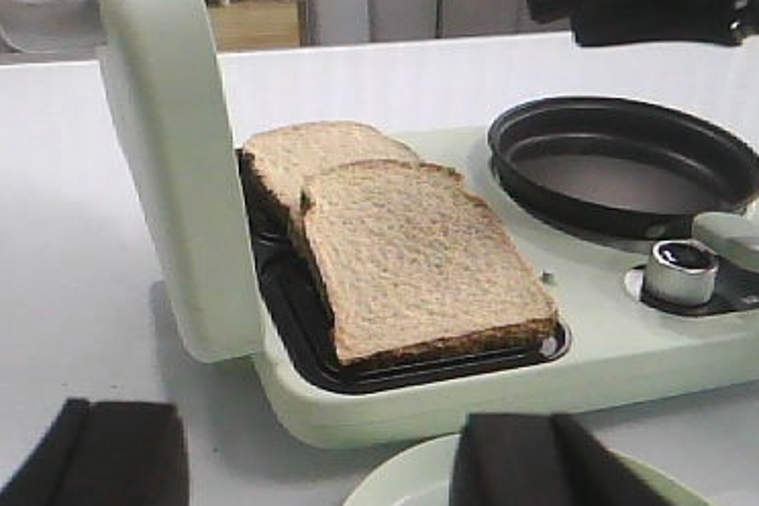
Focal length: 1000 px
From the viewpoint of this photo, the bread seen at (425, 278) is 0.485 m away.
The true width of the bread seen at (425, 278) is 0.104 m.
